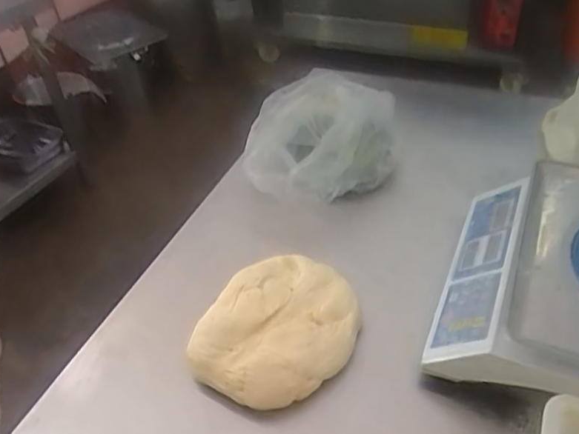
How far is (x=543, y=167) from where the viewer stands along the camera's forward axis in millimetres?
788

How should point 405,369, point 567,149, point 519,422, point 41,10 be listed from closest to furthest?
point 519,422 → point 405,369 → point 567,149 → point 41,10

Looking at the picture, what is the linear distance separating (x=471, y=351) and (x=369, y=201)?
1.215 ft

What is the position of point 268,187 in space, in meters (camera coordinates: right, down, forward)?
(-0.034, -0.048, 0.919)

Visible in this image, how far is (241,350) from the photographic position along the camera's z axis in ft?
2.215

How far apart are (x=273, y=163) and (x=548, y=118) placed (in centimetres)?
53.7

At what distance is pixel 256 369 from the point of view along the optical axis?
2.158 ft

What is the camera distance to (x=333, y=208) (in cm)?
94.6

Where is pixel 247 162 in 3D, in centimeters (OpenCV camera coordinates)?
(-6.9, -9.0, 92.7)

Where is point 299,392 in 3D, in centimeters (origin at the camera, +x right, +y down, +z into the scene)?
(1.1, 20.6, 65.1)

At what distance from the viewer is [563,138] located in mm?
895

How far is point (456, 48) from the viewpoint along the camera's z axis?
260.2 cm

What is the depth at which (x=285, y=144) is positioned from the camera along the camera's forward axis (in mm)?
1051

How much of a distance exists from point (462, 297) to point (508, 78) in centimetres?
209.3

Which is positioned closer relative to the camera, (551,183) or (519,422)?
(519,422)

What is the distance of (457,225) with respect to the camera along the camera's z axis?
84.4cm

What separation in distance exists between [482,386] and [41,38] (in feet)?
6.846

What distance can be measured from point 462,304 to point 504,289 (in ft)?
0.181

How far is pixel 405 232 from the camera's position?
870mm

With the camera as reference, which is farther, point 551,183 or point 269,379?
point 551,183

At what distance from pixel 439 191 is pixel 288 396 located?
0.432 metres

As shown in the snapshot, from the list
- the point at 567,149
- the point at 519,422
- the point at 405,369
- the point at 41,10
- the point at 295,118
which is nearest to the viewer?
the point at 519,422
